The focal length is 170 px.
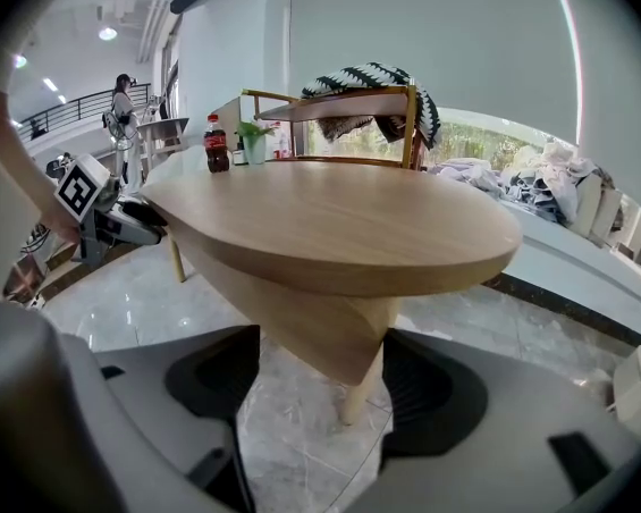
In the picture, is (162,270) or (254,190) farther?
(162,270)

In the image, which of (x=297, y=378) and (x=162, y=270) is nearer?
(x=297, y=378)

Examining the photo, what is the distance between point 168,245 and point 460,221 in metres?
1.46

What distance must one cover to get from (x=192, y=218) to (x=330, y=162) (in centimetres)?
48.7

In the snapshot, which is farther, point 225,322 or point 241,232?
point 225,322

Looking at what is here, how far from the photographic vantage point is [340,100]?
0.43 m

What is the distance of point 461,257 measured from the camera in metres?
0.06

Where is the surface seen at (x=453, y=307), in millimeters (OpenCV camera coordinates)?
(528, 207, 579)

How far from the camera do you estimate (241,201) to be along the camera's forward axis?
0.13 meters

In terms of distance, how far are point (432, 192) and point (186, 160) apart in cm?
197.9

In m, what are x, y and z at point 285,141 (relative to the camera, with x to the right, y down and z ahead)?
(-0.241, -0.783, 1.027)

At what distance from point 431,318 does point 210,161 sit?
2.866ft

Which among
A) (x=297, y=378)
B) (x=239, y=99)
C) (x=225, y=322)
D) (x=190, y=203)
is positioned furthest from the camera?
(x=239, y=99)

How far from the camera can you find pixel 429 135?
41.3cm

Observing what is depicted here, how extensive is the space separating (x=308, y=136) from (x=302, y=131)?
0.09m

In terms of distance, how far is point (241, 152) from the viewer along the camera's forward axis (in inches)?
22.86

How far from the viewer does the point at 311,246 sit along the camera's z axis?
0.07 m

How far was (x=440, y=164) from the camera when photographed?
2.300 feet

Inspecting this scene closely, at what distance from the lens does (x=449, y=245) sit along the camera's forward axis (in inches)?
2.63

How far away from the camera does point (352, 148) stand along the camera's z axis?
1311 mm

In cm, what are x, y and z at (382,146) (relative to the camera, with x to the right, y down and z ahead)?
(49.2, -85.8, 116.8)

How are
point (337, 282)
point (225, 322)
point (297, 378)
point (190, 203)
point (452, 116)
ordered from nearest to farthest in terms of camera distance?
point (337, 282) < point (190, 203) < point (297, 378) < point (225, 322) < point (452, 116)

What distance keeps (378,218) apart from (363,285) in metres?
0.06
